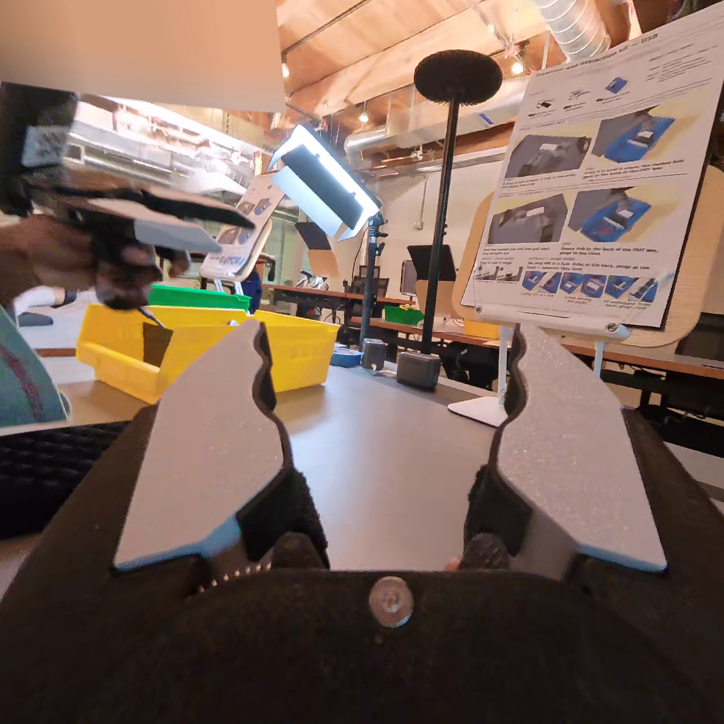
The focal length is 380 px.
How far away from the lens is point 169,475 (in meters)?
0.075

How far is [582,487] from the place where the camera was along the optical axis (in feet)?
0.223

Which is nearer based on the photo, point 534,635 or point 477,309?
point 534,635

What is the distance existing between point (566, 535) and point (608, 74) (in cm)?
73.2

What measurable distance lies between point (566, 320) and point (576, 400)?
1.505ft

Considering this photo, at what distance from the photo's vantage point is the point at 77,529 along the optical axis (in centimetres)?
6.7

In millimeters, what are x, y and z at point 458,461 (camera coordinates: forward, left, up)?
(400, -104, -104)

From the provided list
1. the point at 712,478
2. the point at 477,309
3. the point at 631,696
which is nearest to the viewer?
the point at 631,696

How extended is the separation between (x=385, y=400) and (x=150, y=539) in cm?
54.2

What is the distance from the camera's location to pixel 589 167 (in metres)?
0.510

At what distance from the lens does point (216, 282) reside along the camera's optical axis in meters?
1.367

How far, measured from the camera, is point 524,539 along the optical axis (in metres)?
0.068

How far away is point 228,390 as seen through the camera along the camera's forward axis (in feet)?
0.309

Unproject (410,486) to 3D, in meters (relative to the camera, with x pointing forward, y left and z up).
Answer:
(0.339, -0.044, -0.109)

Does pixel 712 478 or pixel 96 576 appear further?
pixel 712 478

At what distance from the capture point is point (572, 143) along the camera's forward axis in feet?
1.758

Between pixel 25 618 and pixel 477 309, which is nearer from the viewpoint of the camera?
pixel 25 618

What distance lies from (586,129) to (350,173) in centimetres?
56.0

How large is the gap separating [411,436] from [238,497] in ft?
1.309

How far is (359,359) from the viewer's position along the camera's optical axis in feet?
2.822

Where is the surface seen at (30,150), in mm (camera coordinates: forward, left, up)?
(277, 232, 150)

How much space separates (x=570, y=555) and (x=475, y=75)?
2.046m

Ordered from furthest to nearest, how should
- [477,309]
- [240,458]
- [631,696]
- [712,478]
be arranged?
[477,309]
[712,478]
[240,458]
[631,696]
